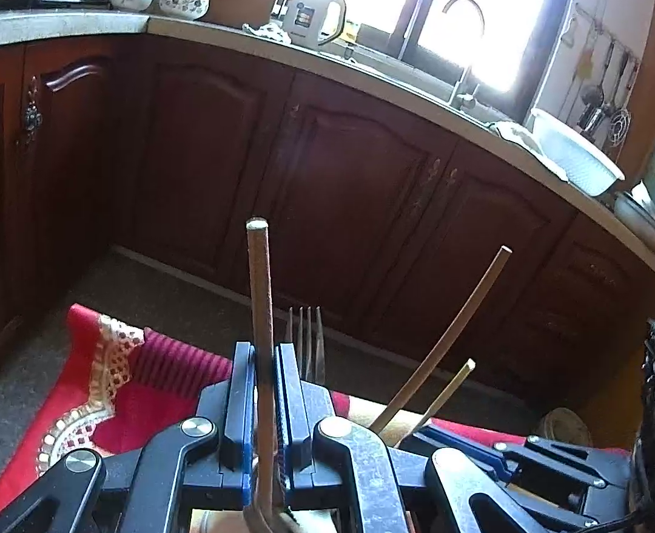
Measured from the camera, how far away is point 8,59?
359mm

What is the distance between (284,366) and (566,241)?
3.517 ft

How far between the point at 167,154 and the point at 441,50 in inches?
42.30

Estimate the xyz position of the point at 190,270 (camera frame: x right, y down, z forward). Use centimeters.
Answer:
(-42.0, 1.2, 110.1)

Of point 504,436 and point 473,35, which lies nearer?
point 504,436

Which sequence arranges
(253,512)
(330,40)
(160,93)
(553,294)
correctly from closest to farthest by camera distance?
(253,512)
(160,93)
(553,294)
(330,40)

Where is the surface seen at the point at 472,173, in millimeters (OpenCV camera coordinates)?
(362, -223, 856)

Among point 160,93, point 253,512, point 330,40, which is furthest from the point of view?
point 330,40

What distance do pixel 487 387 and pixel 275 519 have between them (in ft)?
4.16

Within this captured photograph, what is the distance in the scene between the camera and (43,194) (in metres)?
0.62

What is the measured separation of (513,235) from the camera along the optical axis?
0.93 metres

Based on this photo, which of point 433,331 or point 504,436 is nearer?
point 504,436

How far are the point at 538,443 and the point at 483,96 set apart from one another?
4.723 ft

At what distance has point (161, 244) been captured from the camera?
1.06m

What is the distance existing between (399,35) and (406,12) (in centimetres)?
10.3

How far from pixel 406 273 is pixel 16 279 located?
984 millimetres

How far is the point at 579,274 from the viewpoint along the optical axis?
0.95 m

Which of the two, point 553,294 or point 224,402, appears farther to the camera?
point 553,294

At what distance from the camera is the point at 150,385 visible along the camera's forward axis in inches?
11.56

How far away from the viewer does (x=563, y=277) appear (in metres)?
0.97

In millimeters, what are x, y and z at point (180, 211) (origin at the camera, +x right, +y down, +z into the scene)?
(-409, -156, 984)

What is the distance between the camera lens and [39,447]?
221 millimetres

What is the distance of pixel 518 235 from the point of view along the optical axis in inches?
36.40
